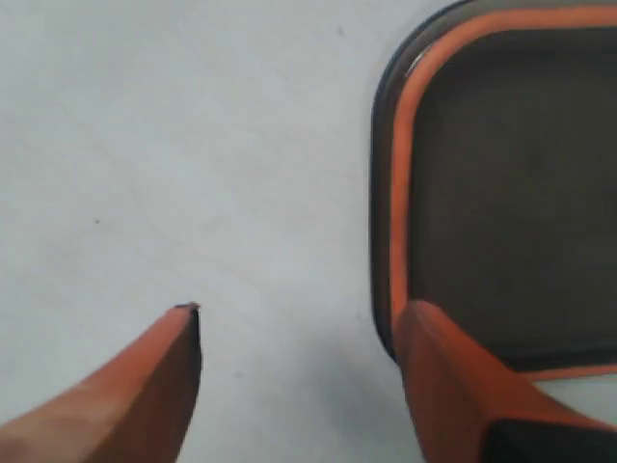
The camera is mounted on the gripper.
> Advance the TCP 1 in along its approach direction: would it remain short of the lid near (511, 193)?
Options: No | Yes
Yes
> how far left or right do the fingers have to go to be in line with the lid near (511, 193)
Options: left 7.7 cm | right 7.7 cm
right 7.7 cm
